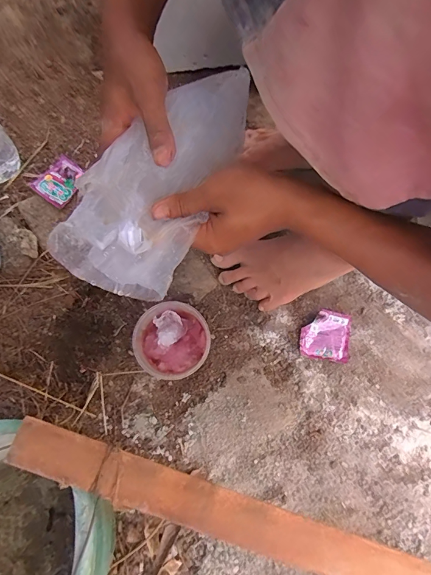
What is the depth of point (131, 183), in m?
0.299
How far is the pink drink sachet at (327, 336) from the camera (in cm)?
55.1
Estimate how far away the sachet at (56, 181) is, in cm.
61.9
